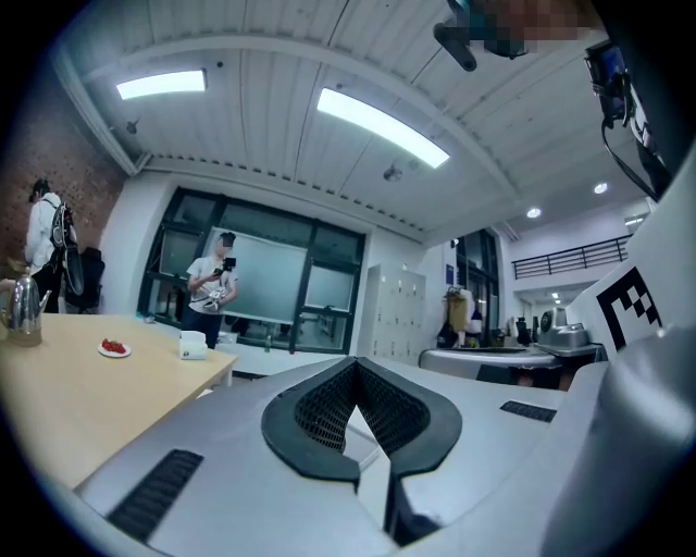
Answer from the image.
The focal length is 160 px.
(1) Of the surface at column 232, row 171 and the surface at column 489, row 299, which has the smaller depth?
Solution: The surface at column 232, row 171.
(2) checking depth order, the surface at column 227, row 162 or the surface at column 494, row 297 nearer the camera?
Solution: The surface at column 227, row 162.
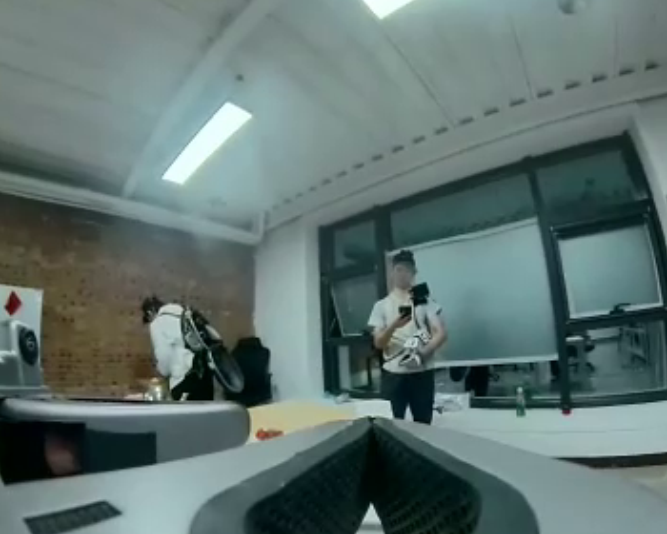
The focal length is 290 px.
(3) Of the surface at column 538, row 225 and the surface at column 143, row 191, which has the smaller depth?
Solution: The surface at column 538, row 225.
(4) checking depth order, the surface at column 157, row 201 or the surface at column 551, row 189 nearer the camera?
Solution: The surface at column 551, row 189.
